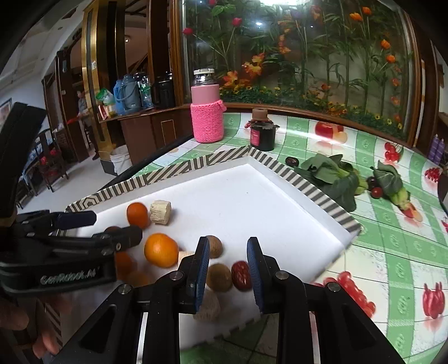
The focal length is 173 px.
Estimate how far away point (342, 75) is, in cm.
71.4
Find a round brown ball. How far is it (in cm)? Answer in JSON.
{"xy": [215, 246], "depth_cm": 16.2}
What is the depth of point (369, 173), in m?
0.295
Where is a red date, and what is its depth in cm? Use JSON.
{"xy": [241, 275], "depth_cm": 13.5}
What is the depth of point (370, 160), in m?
0.319
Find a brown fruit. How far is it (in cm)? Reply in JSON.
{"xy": [220, 277], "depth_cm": 13.1}
